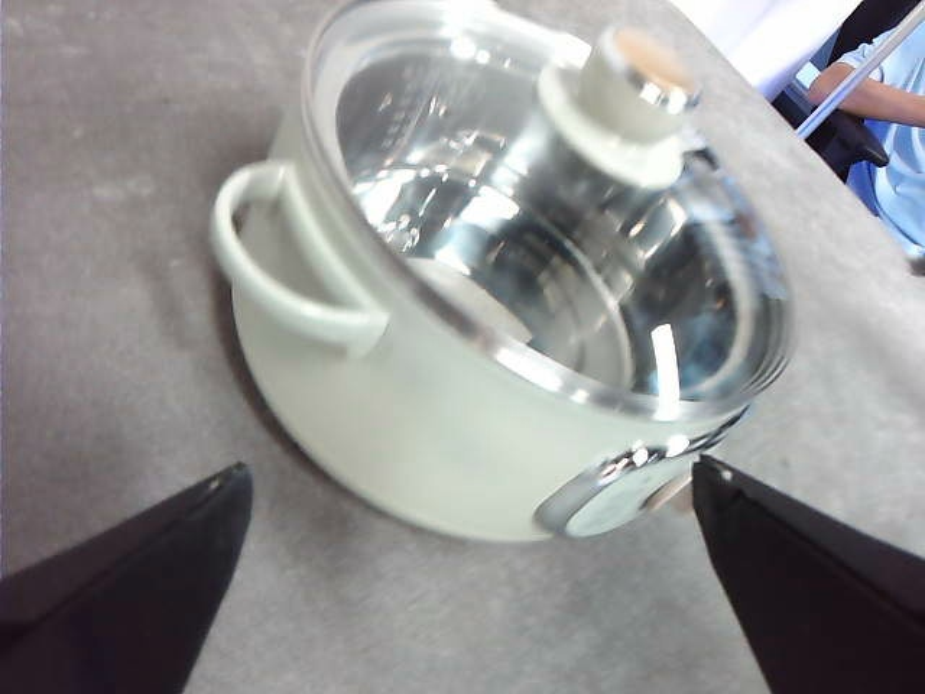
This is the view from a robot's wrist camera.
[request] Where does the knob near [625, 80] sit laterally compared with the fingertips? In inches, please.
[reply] right by 2.2 in
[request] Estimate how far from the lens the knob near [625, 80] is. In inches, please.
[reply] about 9.4 in
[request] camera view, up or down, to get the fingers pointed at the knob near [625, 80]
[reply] up
